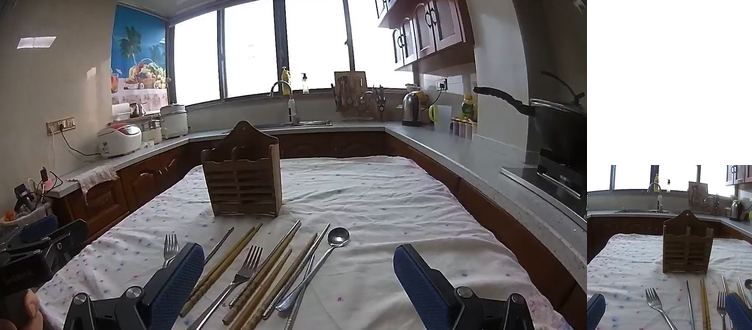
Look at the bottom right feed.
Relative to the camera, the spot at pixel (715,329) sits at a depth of 9 in.
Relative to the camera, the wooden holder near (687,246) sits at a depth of 16 in.
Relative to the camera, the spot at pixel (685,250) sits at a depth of 17 in.
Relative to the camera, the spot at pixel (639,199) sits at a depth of 77 in.
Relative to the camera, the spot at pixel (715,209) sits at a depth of 71 in.
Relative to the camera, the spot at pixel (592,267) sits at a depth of 16 in.
